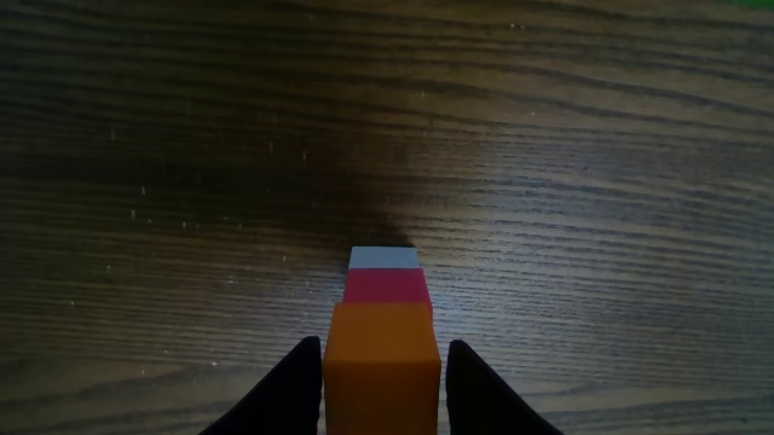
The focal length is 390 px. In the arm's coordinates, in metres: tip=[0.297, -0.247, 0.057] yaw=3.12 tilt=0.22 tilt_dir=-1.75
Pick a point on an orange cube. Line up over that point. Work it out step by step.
Orange cube: pixel (381, 381)
Going straight down, the gripper lands at: (380, 362)
Error right in the picture ≈ 0.000 m
Error up in the picture ≈ 0.002 m
Picture right, in the arm's axes = (cos(yaw), sin(yaw)) = (cos(3.12), sin(3.12)) = (-1.000, 0.022)
Picture up, in the arm's axes = (-sin(yaw), cos(yaw)) = (-0.022, -1.000)
Move = error right · picture right + error up · picture up = 0.000 · (-1.000, 0.022) + 0.002 · (-0.022, -1.000) = (0.000, -0.002) m
New position = tip + move = (0.297, -0.247) + (0.000, -0.002) = (0.297, -0.249) m
Length of the move = √(0.000² + (-0.002)²) = 0.002 m
Lined up before the move (within 0.02 m)? 0.002 < 0.02, so yes
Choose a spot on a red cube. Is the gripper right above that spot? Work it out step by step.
Red cube: pixel (387, 286)
Going straight down, the gripper lands at: (380, 362)
Error right in the picture ≈ 0.003 m
Error up in the picture ≈ 0.009 m
Picture right, in the arm's axes = (cos(yaw), sin(yaw)) = (cos(3.12), sin(3.12)) = (-1.000, 0.022)
Picture up, in the arm's axes = (-sin(yaw), cos(yaw)) = (-0.022, -1.000)
Move = error right · picture right + error up · picture up = 0.003 · (-1.000, 0.022) + 0.009 · (-0.022, -1.000) = (-0.003, -0.009) m
New position = tip + move = (0.297, -0.247) + (-0.003, -0.009) = (0.294, -0.256) m
Length of the move = √((-0.003)² + (-0.009)²) = 0.009 m
Lined up (within 0.02 m)? 0.009 < 0.02, so yes
